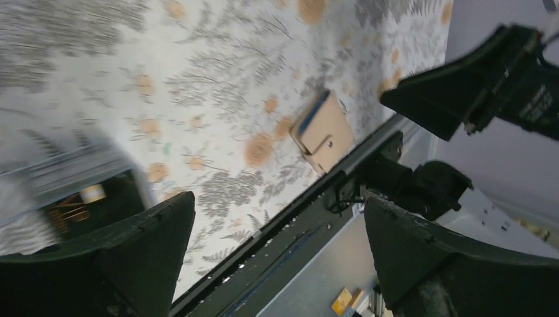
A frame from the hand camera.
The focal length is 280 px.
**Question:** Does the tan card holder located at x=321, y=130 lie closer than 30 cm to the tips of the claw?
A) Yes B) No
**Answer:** A

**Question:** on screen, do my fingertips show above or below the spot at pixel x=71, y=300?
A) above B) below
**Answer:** A

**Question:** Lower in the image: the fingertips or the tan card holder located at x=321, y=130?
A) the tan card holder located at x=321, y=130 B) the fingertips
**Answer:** B

